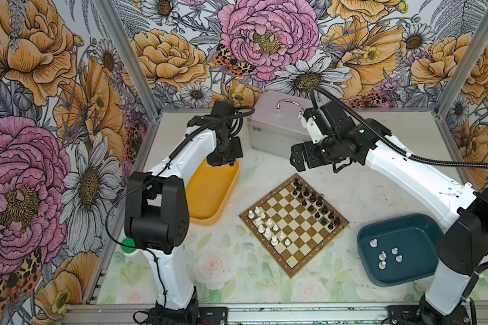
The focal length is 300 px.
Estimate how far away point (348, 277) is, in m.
0.83
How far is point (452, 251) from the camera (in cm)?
49.2
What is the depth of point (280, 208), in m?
0.95
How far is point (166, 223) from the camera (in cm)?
51.2
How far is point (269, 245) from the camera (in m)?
0.87
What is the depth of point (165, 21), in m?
0.99
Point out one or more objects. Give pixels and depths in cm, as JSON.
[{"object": "aluminium base rail", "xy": [352, 322], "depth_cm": 76.9}, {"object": "wooden chess board", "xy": [288, 223], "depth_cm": 91.3}]
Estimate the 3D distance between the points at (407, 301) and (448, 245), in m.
0.39
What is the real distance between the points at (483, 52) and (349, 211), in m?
0.72
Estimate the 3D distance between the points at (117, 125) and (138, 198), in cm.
63.0
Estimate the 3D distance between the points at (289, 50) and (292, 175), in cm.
44.7
